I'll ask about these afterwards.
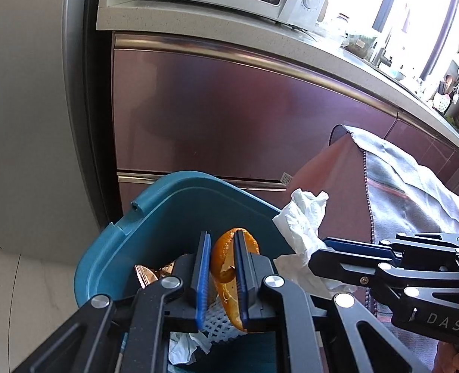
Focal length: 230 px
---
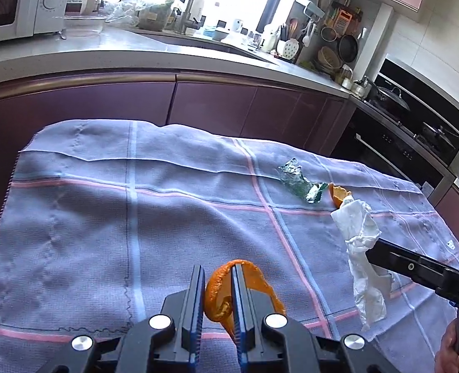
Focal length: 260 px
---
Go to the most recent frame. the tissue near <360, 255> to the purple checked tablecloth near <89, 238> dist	22 cm
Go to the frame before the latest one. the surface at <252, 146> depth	52 cm
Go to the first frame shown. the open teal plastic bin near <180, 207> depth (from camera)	25 cm
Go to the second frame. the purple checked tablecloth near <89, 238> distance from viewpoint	19 cm
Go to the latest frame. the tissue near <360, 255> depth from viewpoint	17 cm
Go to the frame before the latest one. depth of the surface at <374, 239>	17 cm
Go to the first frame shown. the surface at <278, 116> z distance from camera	46 cm
